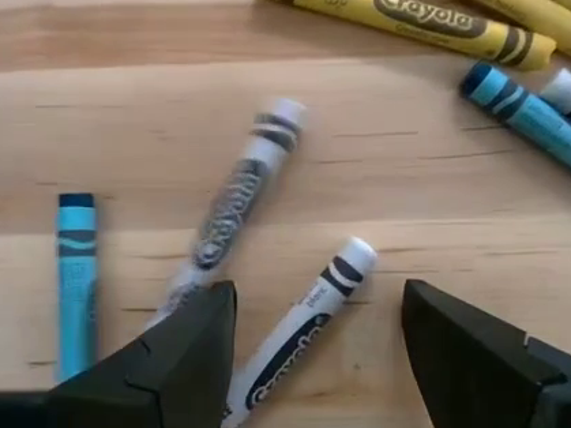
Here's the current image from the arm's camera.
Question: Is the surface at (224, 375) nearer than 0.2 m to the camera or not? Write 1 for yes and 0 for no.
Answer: 1

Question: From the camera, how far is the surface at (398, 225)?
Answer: 0.115 m.

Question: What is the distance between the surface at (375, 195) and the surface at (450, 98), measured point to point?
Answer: 0.033 m.

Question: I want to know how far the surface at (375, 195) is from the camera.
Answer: 0.116 m.

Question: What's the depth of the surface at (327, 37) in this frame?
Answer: 0.121 m.

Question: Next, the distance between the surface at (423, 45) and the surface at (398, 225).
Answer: 0.050 m.

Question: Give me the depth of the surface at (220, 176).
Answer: 0.116 m.

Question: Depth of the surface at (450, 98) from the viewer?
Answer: 0.118 m.

